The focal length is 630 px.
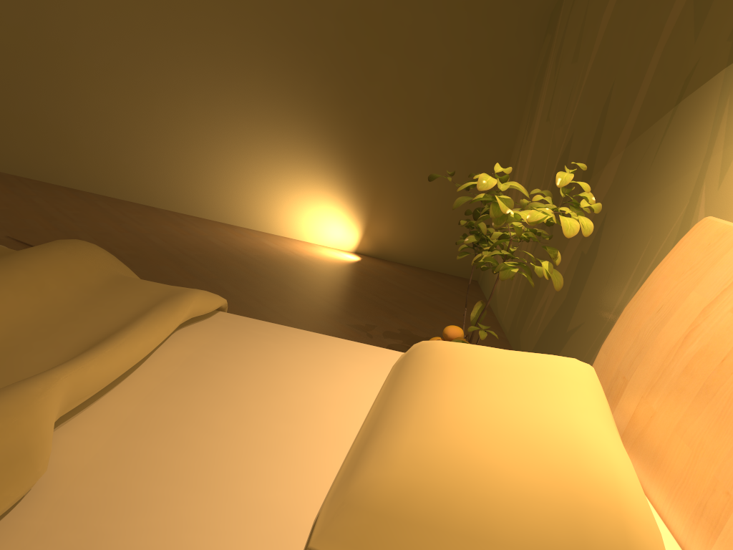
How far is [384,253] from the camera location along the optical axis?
445cm

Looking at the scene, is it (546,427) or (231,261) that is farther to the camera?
(231,261)

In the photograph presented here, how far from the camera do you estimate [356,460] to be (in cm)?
94

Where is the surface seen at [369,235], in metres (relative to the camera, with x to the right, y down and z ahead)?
(0.02, -0.28, 4.43)

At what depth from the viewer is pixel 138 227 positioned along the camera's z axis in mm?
3803

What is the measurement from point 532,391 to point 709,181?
93 centimetres

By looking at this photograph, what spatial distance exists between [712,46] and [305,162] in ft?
9.48

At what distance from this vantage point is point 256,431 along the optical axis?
1096 millimetres

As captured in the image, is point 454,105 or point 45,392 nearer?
point 45,392

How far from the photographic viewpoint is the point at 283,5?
4.09 metres

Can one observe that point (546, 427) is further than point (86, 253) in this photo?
No

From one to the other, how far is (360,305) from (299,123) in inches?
62.4

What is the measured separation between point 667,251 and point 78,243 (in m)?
1.57

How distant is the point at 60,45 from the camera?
4.20 meters

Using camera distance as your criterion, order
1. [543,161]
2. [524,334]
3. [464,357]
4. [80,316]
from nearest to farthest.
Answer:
[464,357]
[80,316]
[524,334]
[543,161]

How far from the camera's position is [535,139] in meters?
3.67

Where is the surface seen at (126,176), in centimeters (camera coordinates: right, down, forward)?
(-166, -68, 439)

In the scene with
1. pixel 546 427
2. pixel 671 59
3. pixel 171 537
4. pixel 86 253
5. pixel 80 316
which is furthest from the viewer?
pixel 671 59

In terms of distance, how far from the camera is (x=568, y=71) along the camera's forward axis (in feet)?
10.8

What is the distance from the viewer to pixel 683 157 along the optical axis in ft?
5.95

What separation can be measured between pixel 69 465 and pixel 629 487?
769 mm

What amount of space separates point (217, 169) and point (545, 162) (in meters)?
2.21

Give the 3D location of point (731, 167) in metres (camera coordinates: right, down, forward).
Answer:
(0.89, -0.26, 1.55)
